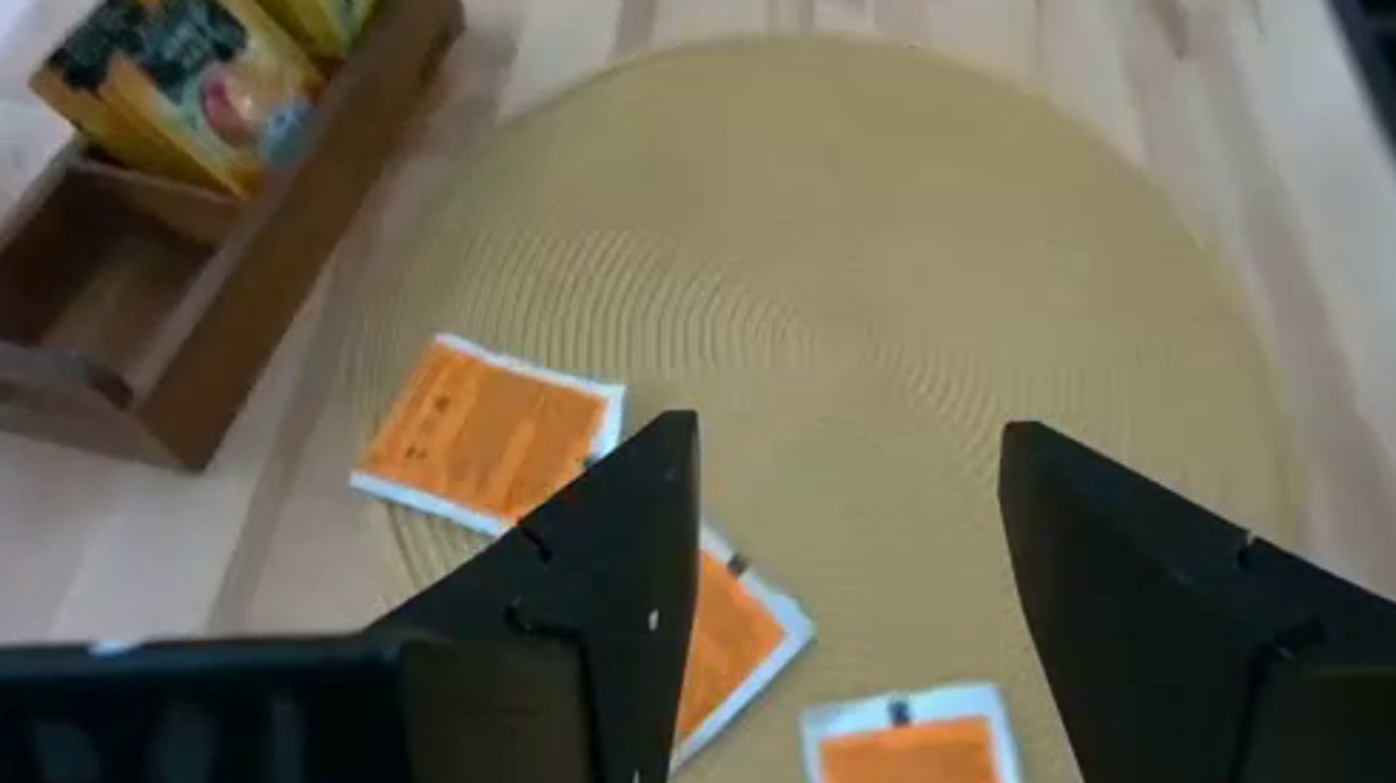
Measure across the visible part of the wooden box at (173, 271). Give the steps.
Physical size ~ 24.3 cm
Endpoints: (1, 429), (459, 11)
Size in the image = sqrt((459 - 1)**2 + (429 - 11)**2) = 620 px
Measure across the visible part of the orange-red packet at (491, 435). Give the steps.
Physical size ~ 6.2 cm
Endpoints: (463, 522), (517, 360)
Size in the image = sqrt((517 - 463)**2 + (522 - 360)**2) = 171 px
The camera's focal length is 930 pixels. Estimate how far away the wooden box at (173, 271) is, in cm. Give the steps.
Depth = focal length * physical size / size in the image = 930 * 24.3 / 620 = 36.5 cm
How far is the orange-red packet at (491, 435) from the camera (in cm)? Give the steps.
Depth = focal length * physical size / size in the image = 930 * 6.2 / 171 = 33.7 cm
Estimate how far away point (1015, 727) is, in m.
0.302
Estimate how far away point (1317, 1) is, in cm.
54.4
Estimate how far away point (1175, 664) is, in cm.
6.9
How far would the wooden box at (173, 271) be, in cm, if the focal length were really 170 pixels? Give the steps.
Depth = focal length * physical size / size in the image = 170 * 24.3 / 620 = 6.7 cm
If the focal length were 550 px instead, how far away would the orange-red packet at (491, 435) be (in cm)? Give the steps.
Depth = focal length * physical size / size in the image = 550 * 6.2 / 171 = 19.9 cm
